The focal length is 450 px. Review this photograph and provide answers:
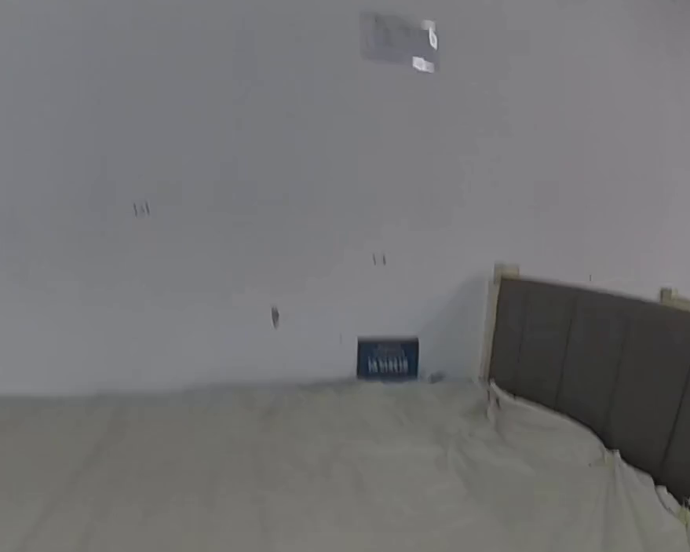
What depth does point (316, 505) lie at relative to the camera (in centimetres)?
52.9

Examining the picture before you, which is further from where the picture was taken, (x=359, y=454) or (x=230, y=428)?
(x=230, y=428)

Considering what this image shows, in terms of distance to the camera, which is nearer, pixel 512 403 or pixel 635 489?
pixel 635 489

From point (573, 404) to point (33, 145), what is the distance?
55.08 inches

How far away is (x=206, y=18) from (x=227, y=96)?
0.242 meters

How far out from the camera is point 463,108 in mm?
1236

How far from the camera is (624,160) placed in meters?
1.396

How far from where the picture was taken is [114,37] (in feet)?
3.267

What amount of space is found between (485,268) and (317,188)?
528 millimetres

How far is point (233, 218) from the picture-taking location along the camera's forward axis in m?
1.100

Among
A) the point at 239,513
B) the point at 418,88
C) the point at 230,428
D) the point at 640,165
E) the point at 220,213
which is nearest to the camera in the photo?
the point at 239,513

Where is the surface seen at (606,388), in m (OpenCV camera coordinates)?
(0.488, 0.178, 0.725)

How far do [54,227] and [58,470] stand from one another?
0.687 m

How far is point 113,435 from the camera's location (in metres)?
0.695

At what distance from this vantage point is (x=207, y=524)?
462 mm

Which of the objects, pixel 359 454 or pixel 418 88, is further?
pixel 418 88

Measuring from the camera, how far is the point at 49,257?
0.985 m

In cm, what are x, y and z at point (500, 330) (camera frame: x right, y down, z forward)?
(40.9, 12.9, 113.0)

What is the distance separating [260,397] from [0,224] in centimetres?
83.3

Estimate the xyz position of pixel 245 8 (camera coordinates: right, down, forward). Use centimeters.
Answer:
(-23.6, -74.0, 107.7)

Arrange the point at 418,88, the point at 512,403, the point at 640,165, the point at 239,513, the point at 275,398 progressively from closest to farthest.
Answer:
the point at 239,513, the point at 512,403, the point at 275,398, the point at 418,88, the point at 640,165

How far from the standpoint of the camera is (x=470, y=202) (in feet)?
4.117

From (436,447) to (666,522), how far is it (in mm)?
400
